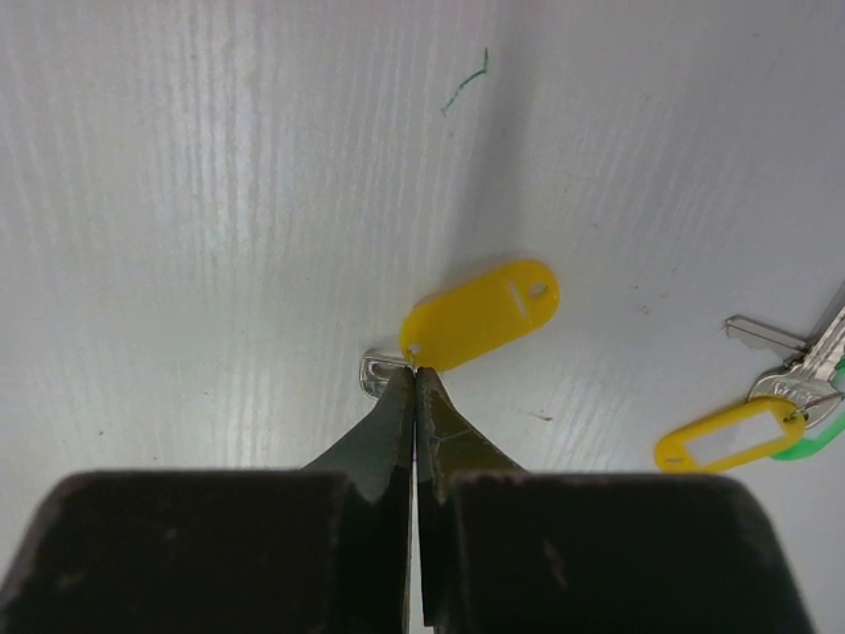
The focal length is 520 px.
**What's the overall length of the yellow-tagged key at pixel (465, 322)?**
50 millimeters

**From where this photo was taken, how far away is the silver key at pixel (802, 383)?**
163 millimeters

